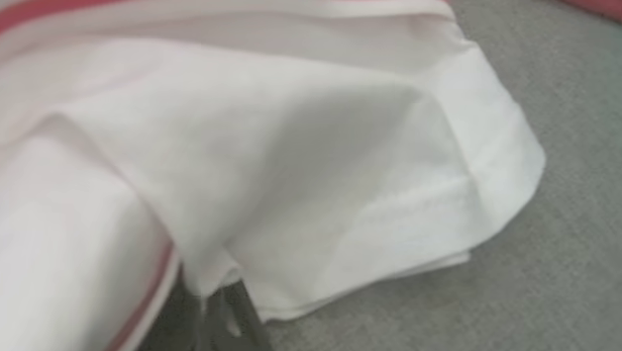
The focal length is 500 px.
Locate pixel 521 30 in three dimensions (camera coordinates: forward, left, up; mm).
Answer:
(221, -81, 56)

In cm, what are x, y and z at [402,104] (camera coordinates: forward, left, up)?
(10.9, -1.8, 1.4)

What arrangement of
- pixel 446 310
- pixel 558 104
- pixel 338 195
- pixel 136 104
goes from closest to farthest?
pixel 136 104
pixel 338 195
pixel 446 310
pixel 558 104

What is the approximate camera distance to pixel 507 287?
144 millimetres

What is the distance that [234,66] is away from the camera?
86mm

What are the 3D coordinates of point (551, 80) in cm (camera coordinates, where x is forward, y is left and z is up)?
(21.2, -8.9, 3.5)

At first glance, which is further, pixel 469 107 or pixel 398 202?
pixel 469 107

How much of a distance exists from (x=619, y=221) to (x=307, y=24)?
0.432ft

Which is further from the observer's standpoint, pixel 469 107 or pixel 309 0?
pixel 469 107

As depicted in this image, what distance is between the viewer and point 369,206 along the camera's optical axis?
10.9 centimetres

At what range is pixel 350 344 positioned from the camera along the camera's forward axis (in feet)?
0.364

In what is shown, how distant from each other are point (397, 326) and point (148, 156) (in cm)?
7.5

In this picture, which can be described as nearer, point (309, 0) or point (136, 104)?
point (136, 104)

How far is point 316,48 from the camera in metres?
0.117

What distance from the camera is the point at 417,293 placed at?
0.127 metres

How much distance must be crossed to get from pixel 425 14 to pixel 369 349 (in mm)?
85

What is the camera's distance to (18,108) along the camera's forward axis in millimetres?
73

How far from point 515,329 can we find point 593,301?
35mm

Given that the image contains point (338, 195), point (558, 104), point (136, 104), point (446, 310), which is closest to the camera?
point (136, 104)

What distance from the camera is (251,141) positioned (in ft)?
0.275

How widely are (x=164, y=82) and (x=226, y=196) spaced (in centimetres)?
2.1

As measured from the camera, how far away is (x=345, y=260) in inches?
4.12
